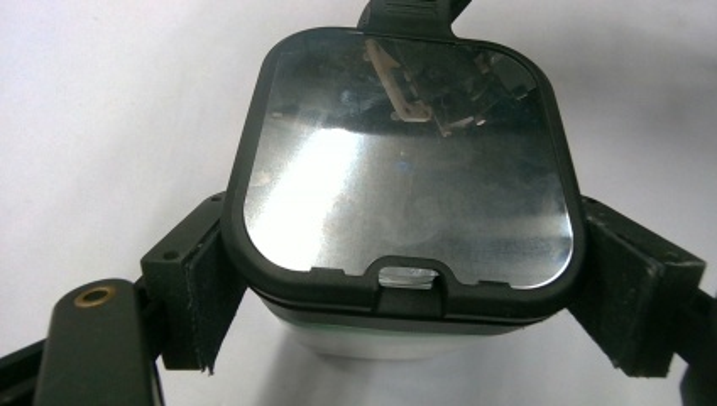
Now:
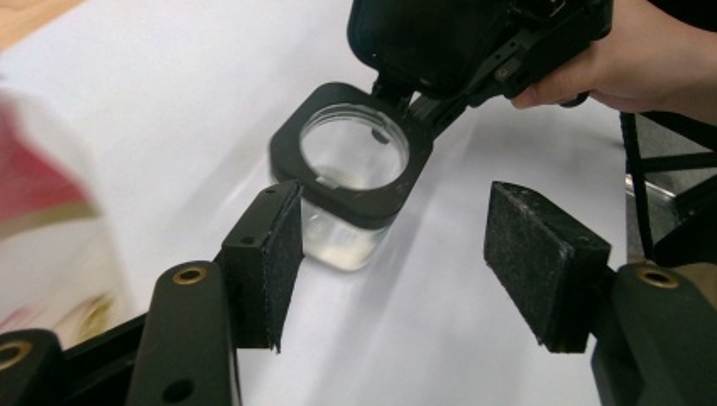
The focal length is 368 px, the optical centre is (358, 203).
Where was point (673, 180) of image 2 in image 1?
out of view
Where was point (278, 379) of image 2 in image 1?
out of view
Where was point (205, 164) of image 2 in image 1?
[134, 223]
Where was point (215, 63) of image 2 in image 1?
[146, 57]
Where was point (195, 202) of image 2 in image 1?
hidden
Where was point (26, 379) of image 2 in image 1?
on the gripper
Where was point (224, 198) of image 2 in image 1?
hidden
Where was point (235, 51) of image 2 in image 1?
[175, 35]
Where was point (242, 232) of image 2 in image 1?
on the gripper
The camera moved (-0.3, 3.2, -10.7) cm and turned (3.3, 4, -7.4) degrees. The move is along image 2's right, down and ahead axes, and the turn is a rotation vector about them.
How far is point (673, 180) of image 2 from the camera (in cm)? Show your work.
In image 1: out of view, so can't triangulate
Depth by eye ≈ 135.2 cm
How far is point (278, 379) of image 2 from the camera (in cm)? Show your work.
In image 1: out of view, so can't triangulate
Depth by eye ≈ 20.4 cm
